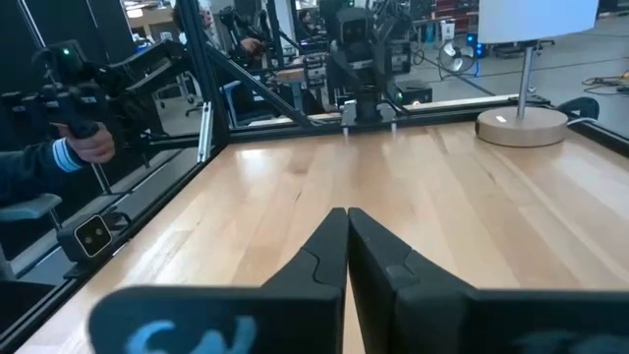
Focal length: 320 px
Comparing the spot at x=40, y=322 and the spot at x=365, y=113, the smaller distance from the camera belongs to the spot at x=40, y=322.
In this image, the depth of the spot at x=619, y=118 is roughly 2763 mm.
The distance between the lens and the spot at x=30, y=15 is 2180 mm.
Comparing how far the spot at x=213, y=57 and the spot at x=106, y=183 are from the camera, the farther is the spot at x=106, y=183.
